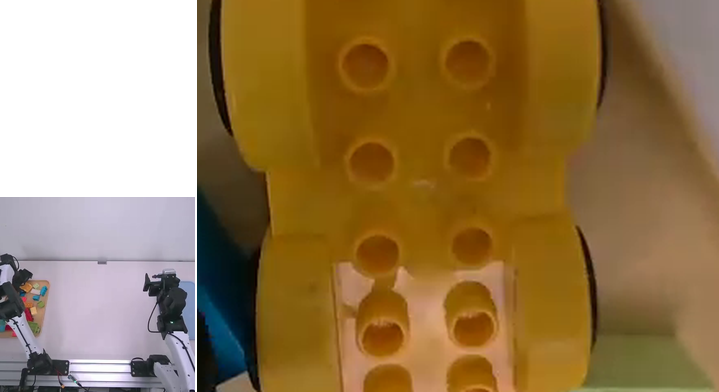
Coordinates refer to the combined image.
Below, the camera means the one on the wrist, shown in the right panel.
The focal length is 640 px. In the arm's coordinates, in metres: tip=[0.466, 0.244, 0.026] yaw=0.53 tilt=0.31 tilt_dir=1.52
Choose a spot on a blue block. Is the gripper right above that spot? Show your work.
Blue block: pixel (209, 276)
Going straight down, the gripper lands at: (491, 284)
Error right in the picture ≈ -0.050 m
Error up in the picture ≈ 0.002 m
Picture right, in the arm's axes = (cos(yaw), sin(yaw)) = (cos(0.53), sin(0.53)) = (0.863, 0.506)
Picture up, in the arm's axes = (-sin(yaw), cos(yaw)) = (-0.506, 0.863)
Move = error right · picture right + error up · picture up = -0.050 · (0.863, 0.506) + 0.002 · (-0.506, 0.863) = (-0.044, -0.024) m
New position = tip + move = (0.466, 0.244) + (-0.044, -0.024) = (0.422, 0.220) m
Length of the move = √((-0.044)² + (-0.024)²) = 0.050 m
Lined up (within 0.02 m)? 0.050 ≥ 0.02, so no
